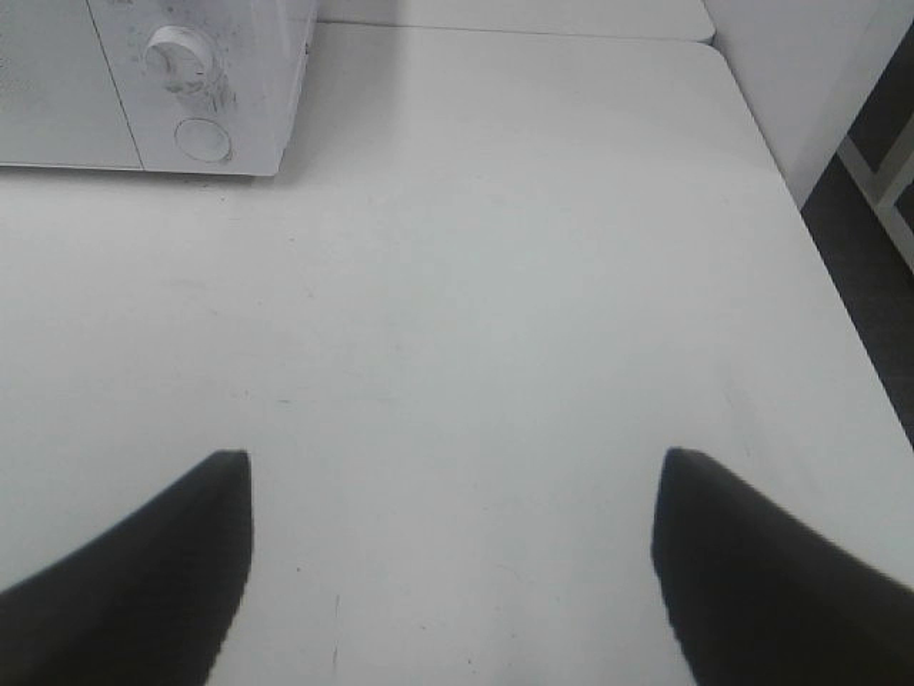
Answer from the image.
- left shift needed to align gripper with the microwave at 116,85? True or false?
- true
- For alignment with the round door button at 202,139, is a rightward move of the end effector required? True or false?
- false
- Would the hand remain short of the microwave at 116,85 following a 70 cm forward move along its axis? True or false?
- false
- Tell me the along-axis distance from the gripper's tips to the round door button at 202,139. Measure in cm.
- 39.3 cm
